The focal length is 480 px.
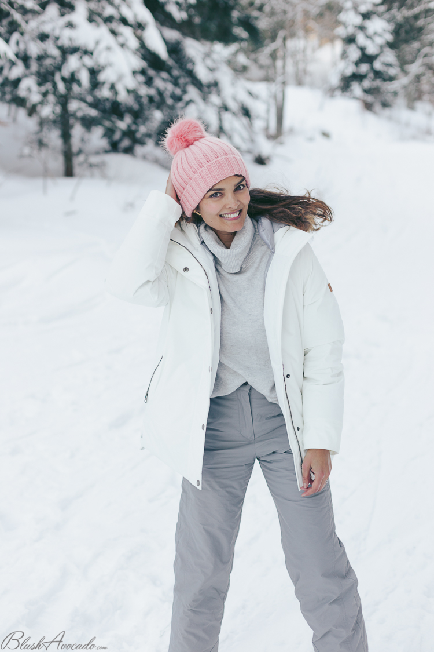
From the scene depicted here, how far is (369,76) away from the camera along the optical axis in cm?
1975

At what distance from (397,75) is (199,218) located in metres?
22.1

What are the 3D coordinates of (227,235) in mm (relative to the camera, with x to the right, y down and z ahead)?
(37, -310, 1644)

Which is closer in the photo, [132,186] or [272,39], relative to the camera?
[132,186]

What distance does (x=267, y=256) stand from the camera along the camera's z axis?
5.26 ft

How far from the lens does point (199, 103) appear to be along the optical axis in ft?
27.7

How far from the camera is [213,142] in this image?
62.8 inches

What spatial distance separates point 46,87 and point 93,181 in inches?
57.2

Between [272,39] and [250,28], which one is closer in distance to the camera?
[250,28]

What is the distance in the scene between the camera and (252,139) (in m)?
9.45

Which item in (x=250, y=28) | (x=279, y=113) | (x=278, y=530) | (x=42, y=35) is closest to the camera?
(x=278, y=530)

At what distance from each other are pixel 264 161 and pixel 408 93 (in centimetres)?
1403

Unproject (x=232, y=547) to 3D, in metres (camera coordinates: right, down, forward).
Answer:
(0.06, 0.76, 1.65)

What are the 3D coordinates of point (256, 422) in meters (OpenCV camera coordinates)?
(0.13, 0.32, 1.58)

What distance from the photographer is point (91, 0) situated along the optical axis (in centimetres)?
690

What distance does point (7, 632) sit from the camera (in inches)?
76.7

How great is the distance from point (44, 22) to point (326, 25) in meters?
18.3

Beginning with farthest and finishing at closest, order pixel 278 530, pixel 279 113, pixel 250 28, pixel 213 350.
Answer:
1. pixel 279 113
2. pixel 250 28
3. pixel 278 530
4. pixel 213 350

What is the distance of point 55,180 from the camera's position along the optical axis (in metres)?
7.53

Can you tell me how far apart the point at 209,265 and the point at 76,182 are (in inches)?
265

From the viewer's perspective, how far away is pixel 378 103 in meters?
20.1

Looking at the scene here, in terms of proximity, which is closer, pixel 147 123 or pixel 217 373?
pixel 217 373

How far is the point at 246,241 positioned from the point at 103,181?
686cm
